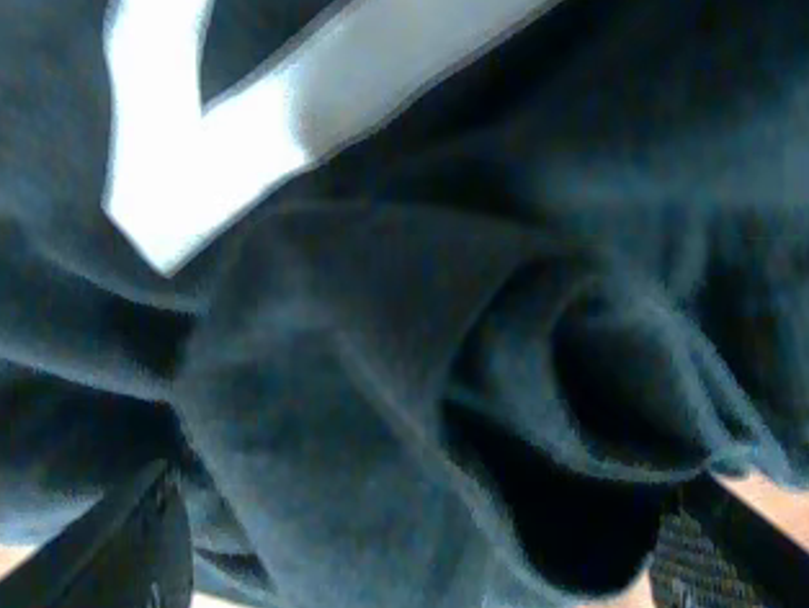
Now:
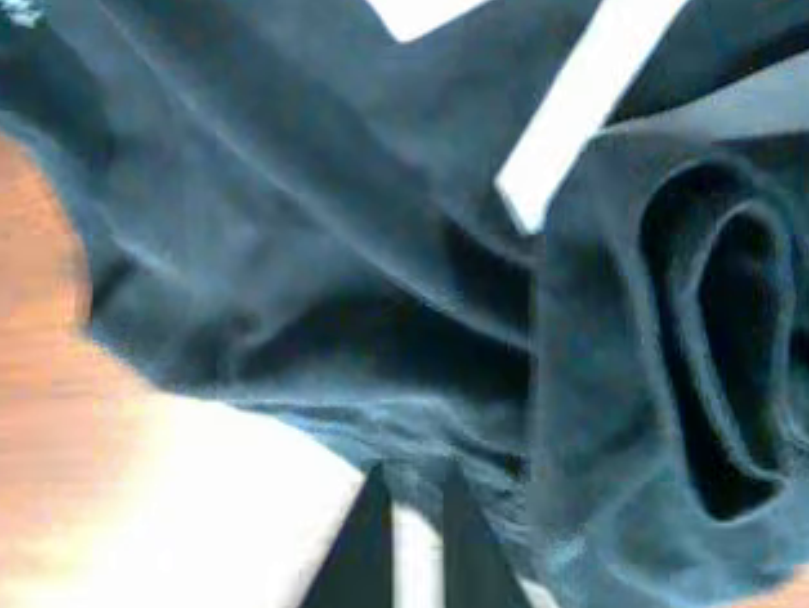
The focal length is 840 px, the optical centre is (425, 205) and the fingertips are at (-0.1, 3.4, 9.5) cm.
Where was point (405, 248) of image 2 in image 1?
[22, 323]
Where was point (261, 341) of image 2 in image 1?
out of view
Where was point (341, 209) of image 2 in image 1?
out of view
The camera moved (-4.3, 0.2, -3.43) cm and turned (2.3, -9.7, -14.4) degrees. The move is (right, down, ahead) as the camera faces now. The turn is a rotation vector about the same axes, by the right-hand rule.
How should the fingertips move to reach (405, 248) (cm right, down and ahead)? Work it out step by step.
In image 1: (22, 323)
Lens distortion: small
Corrected for the turn = (22, 323) rotated by (-2.3, 9.7, 14.4) degrees = (163, 268)
Shift in x = 163 - 405 = -242 px
Pixels from centre = 163 - 425 = -262 px
Depth = (focal length * move right - pixels from centre * move ahead) / shift = (840 * (-4.3) - (-262) * (-3.43)) / (-242) = (-3612 - 898.66) / (-242) = -4510.66 / (-242) = 18.6 cm
Right of the camera = (x - centre x) * depth / focal length = (405 - 425) * 18.6 / 840 = -0.4 cm
Down from the camera = (y - centre y) * depth / focal length = (248 - 205) * 18.6 / 840 = 1.0 cm
Offset = (right, down, depth) - fingertips = (-0.4, 1.0, 18.6) - (-0.1, 3.4, 9.5) = (-0.3, -2.4, 9.1) cm
Between the fingers? no
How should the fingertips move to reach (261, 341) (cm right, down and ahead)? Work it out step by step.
In image 1: out of view, so can't triangulate
Estimated depth ~ 21.4 cm
Right of the camera = (x - centre x) * depth / focal length = (261 - 425) * 21.4 / 840 = -4.2 cm
Down from the camera = (y - centre y) * depth / focal length = (341 - 205) * 21.4 / 840 = 3.5 cm
Offset = (right, down, depth) - fingertips = (-4.2, 3.5, 21.4) - (-0.1, 3.4, 9.5) = (-4.1, 0.1, 11.9) cm
Between the fingers? no
